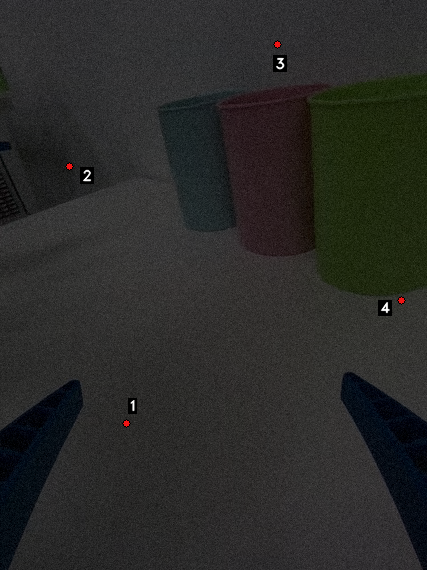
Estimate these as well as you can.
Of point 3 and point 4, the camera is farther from point 3.
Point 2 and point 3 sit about 134.7 cm from each other.
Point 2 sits 164.8 cm from the camera.
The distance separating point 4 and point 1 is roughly 33.6 cm.
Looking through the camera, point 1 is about 32.9 cm away.
